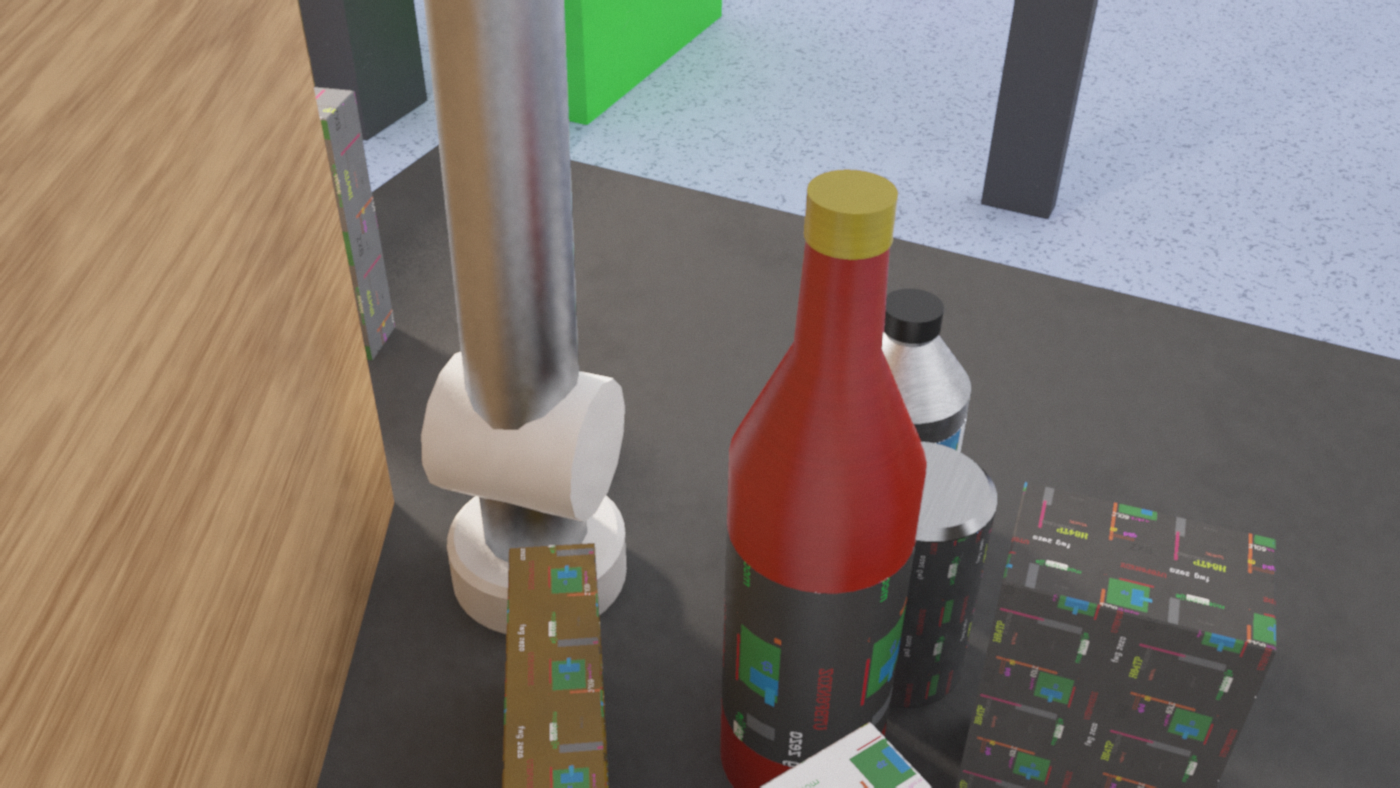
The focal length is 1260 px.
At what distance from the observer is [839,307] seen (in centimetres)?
42.3

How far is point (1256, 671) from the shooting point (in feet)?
1.494

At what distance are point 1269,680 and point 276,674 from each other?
47.8cm

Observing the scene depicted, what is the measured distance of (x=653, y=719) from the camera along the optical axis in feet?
2.007

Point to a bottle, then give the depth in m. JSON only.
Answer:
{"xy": [821, 505], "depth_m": 0.452}

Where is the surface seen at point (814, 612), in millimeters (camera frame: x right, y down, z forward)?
(44, 84, 482)

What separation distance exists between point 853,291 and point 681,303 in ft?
1.583

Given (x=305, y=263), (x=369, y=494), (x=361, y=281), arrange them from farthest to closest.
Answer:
(x=361, y=281)
(x=369, y=494)
(x=305, y=263)

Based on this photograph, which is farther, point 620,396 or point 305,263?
point 620,396

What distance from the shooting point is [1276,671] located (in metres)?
0.638

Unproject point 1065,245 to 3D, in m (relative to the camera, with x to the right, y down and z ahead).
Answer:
(0.692, -0.281, 2.376)

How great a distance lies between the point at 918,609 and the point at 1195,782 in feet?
0.437

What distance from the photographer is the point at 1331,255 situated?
235.6 centimetres

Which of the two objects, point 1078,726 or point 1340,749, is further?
point 1340,749

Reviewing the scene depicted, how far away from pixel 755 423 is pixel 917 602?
0.498 ft

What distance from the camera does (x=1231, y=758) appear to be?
1.958 ft

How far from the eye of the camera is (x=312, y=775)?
22.60 inches

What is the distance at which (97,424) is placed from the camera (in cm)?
36.4
